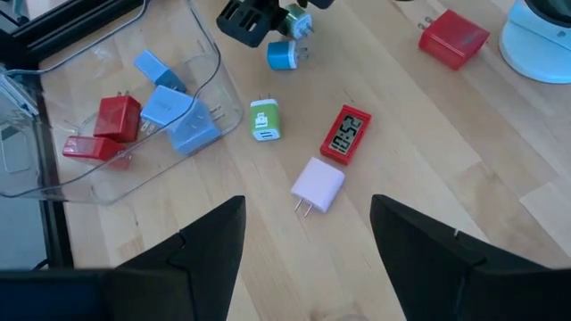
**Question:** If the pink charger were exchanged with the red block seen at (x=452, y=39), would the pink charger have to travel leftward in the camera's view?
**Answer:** no

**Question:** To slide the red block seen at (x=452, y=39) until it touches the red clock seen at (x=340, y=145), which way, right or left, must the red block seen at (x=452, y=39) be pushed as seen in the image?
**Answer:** left

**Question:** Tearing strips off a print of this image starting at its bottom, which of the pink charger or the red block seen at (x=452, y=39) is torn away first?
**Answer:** the pink charger

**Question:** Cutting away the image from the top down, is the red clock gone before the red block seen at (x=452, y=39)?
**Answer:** no

